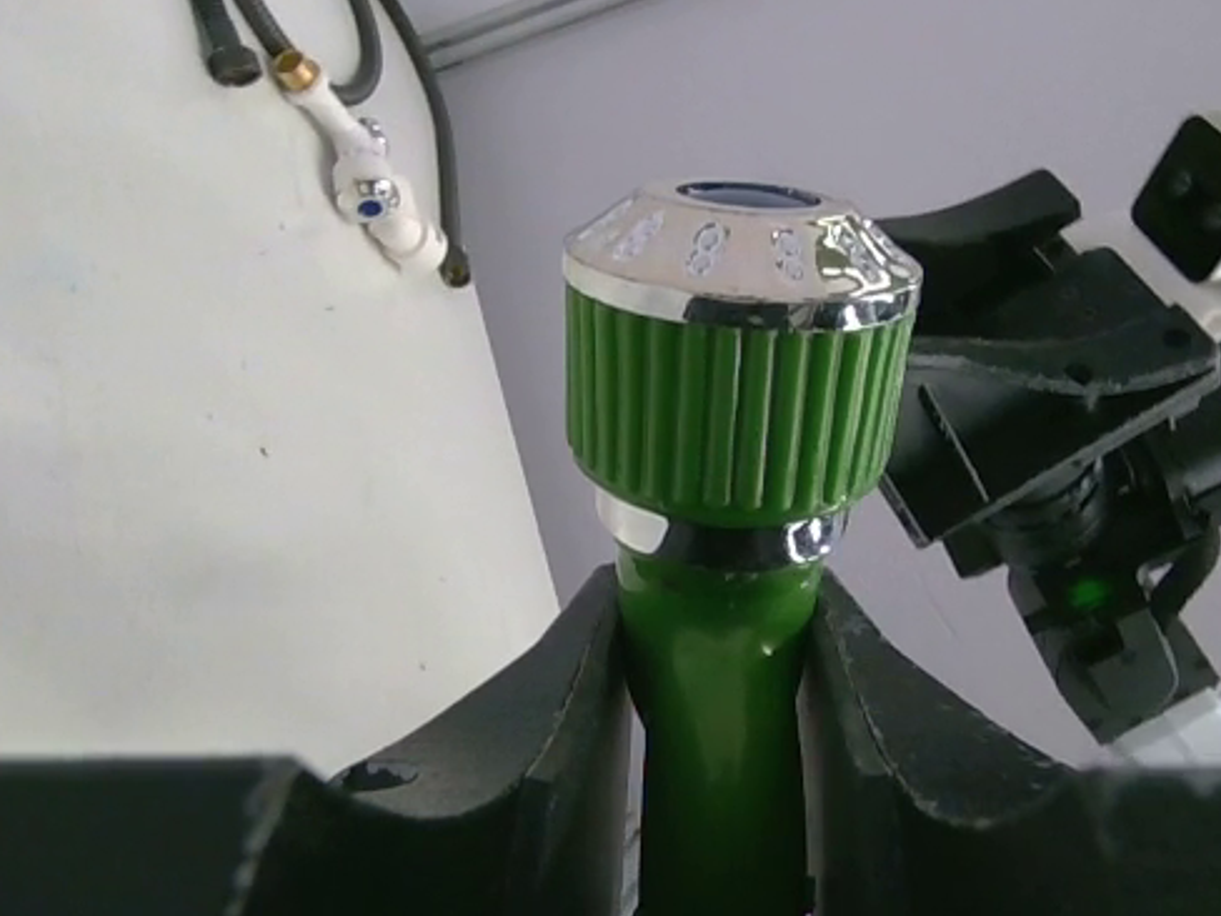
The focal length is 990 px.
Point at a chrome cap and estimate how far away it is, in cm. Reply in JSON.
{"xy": [719, 254], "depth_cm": 9.4}
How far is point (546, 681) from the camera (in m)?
0.097
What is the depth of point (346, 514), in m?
0.511
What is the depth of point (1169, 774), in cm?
3.4
